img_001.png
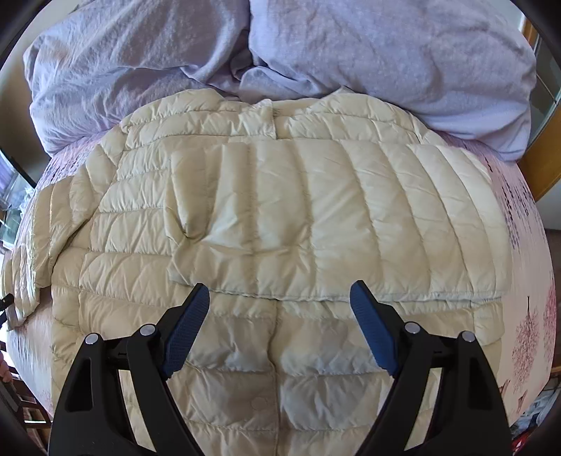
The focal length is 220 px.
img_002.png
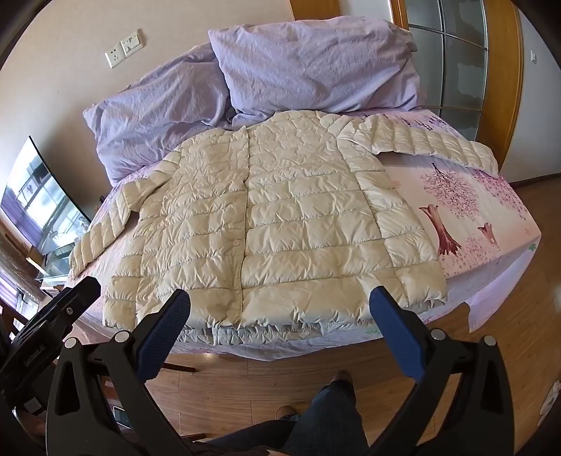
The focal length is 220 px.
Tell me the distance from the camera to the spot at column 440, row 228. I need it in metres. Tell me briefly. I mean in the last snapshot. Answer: 0.265 metres from the camera.
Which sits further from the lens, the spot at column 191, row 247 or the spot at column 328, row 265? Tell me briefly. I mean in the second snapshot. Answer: I think the spot at column 191, row 247.
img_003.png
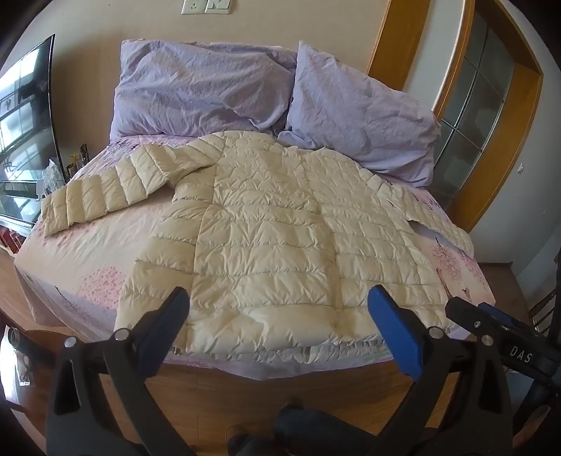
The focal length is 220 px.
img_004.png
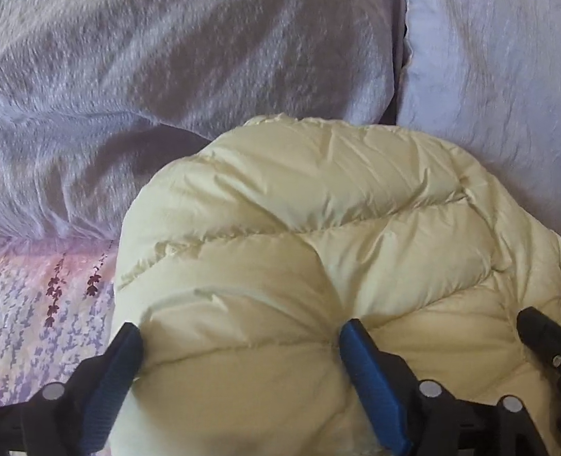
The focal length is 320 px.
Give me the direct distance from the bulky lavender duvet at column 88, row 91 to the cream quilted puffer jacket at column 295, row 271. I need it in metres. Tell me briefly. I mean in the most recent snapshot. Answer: Roughly 0.161 metres.
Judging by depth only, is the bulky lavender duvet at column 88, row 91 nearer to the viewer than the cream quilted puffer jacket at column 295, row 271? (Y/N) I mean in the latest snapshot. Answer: N.
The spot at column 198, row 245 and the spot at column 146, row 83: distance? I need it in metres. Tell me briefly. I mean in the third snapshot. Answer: 0.565 metres or so.
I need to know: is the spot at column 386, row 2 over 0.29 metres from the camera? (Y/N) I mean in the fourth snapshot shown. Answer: N.
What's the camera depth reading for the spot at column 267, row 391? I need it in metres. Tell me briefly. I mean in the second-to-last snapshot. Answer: It's 0.742 metres away.
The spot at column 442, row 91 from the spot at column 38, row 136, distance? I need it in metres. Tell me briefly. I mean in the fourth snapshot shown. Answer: Around 0.295 metres.
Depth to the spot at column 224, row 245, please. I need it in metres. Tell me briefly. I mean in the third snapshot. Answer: Estimated at 0.294 metres.
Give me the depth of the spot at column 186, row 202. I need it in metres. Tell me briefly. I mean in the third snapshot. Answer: Around 0.333 metres.
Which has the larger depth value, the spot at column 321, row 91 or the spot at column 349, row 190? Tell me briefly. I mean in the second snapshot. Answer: The spot at column 321, row 91 is the farther one.
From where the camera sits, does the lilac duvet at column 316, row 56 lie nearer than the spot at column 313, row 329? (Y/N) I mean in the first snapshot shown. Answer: N.
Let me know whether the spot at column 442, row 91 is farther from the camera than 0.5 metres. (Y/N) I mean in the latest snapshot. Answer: N.
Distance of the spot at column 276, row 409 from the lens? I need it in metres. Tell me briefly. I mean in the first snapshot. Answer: Looks like 0.107 metres.
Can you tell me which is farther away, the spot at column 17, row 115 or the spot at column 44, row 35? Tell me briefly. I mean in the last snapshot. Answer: Farther: the spot at column 17, row 115
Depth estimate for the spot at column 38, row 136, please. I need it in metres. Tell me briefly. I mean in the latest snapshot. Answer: The spot at column 38, row 136 sits about 0.172 metres away.
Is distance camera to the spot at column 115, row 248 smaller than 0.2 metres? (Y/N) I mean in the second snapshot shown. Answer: N.
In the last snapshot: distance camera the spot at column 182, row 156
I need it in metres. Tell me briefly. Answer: It's 0.217 metres away.
